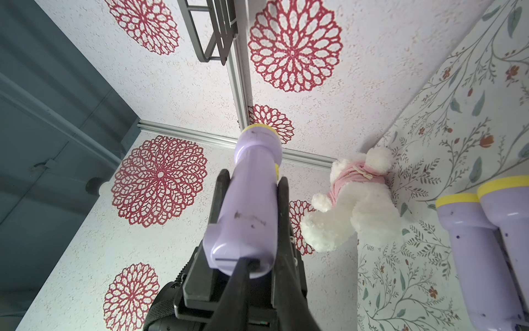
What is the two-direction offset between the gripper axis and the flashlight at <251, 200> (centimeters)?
0.7 cm left, 2.5 cm up
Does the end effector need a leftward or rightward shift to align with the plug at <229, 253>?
Left
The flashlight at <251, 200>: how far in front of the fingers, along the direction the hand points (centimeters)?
2.0 cm
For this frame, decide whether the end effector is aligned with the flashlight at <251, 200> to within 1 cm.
No
